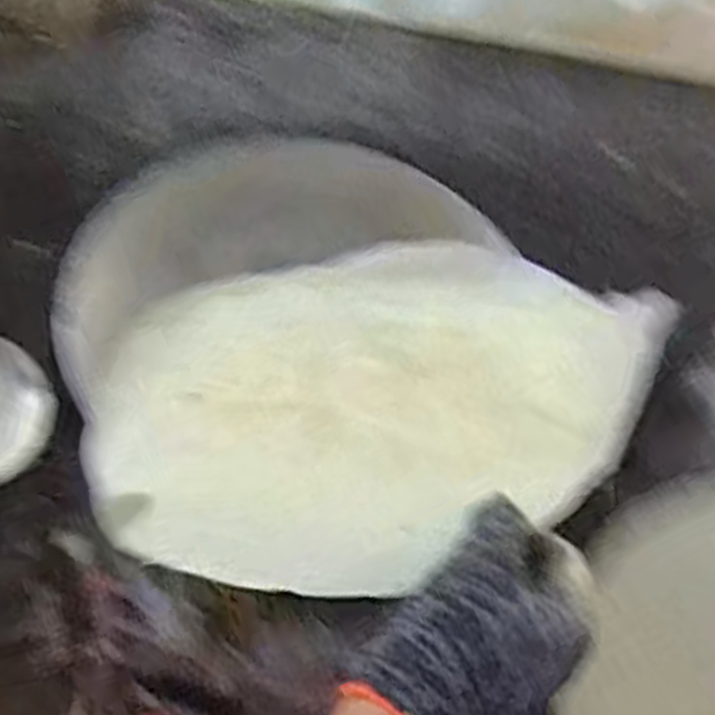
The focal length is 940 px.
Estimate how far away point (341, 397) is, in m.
0.621
